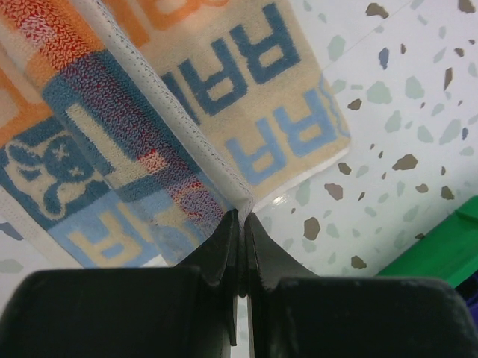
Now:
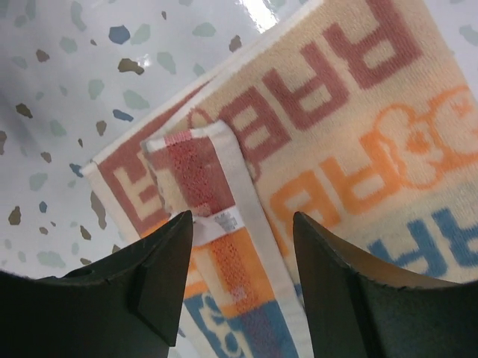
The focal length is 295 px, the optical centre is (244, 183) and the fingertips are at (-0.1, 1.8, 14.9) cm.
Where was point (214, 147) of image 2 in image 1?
out of view
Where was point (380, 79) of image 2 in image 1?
out of view
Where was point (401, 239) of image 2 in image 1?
[207, 59]
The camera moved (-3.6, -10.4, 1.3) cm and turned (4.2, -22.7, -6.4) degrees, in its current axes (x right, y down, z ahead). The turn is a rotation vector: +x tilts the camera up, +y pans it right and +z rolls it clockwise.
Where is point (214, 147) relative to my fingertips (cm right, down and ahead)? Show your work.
Match in image 1: out of view, so can't triangulate
Depth ≈ 18.6 cm
Right of the camera = (x - centre x) × depth / focal length = (214 - 244) × 18.6 / 295 = -1.9 cm
Down from the camera = (y - centre y) × depth / focal length = (147 - 183) × 18.6 / 295 = -2.3 cm
Offset = (right, down, depth) - fingertips = (-1.9, -2.3, 18.6) - (-0.1, 1.8, 14.9) = (-1.8, -4.1, 3.7) cm
Between the fingers? no
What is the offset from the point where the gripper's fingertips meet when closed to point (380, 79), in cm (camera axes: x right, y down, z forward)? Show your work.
Match in image 1: out of view, so can't triangulate
Depth ≈ 17.2 cm
Right of the camera ≈ 8.0 cm
Down from the camera ≈ -6.2 cm
Offset = (right, down, depth) - fingertips = (8.0, -6.2, 17.2) - (-0.1, 1.8, 14.9) = (8.1, -8.0, 2.3) cm
Between the fingers? no
